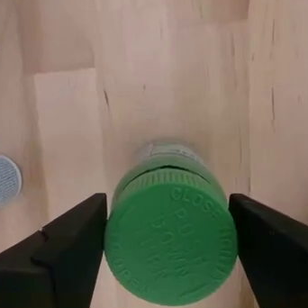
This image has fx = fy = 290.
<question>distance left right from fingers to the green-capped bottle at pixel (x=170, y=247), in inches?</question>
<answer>0.1 inches to the left</answer>
